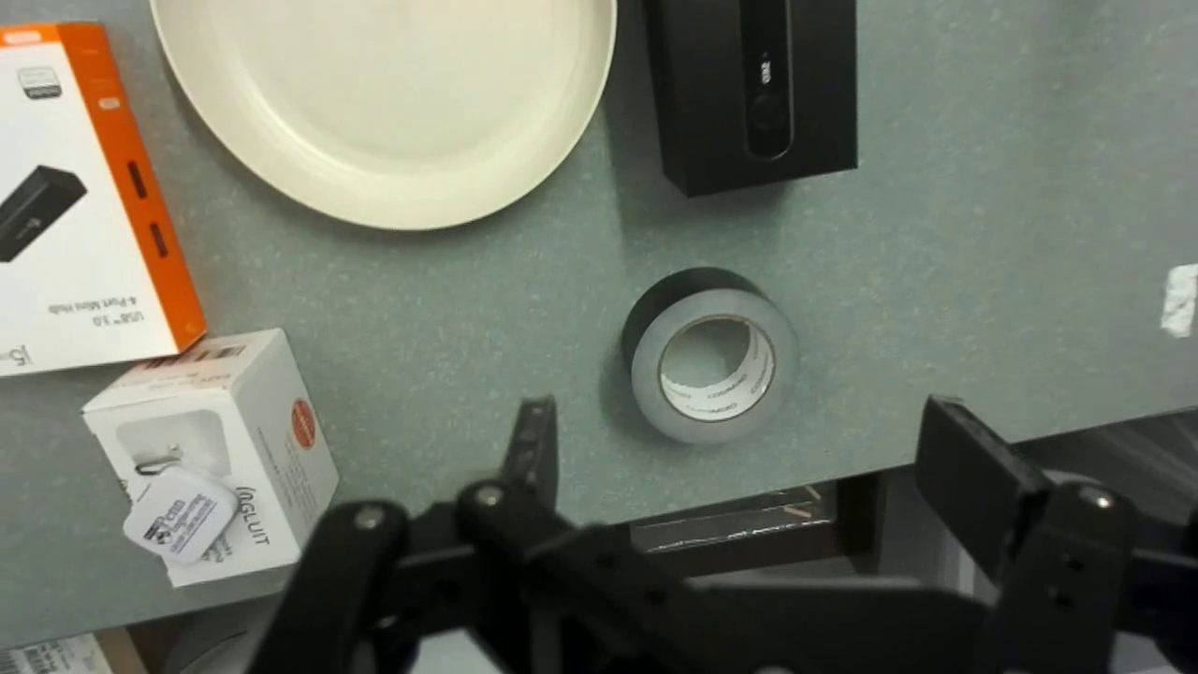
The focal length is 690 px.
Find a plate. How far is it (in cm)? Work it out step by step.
Position in the image: (392, 112)
Edge pixels: (198, 115), (592, 115)
Size in the image = 592 - 198 = 394 px
Physical size ≈ 22.8 cm
Distance = focal length · physical size / size in the image = 690 · 22.8 / 394 = 39.9 cm
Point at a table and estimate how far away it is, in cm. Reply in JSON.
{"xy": [469, 355], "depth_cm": 49.9}
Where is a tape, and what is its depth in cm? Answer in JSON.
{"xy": [720, 402], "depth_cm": 49.8}
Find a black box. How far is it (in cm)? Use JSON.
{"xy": [815, 94], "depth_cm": 37.7}
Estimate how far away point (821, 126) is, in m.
0.38
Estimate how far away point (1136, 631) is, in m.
0.12
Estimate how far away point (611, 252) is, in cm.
47.9
